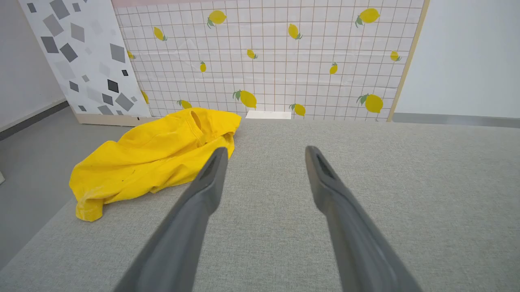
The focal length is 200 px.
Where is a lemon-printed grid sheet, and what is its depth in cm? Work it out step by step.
Location: (304, 57)
Opposite edges: (131, 60), (406, 60)
Apparent size = 406 - 131 = 275 px
Real size ≈ 121.1 cm
Depth = focal length · real size / apparent size = 200 · 121.1 / 275 = 88.1 cm
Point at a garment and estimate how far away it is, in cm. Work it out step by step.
Location: (157, 156)
Opposite edges: (72, 190), (239, 123)
Apparent size = √((239 - 72)² + (190 - 123)²) = 180 px
Real size ≈ 28.4 cm
Depth = focal length · real size / apparent size = 200 · 28.4 / 180 = 31.6 cm
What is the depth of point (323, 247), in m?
0.209
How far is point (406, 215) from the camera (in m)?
0.232
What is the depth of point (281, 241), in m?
0.218
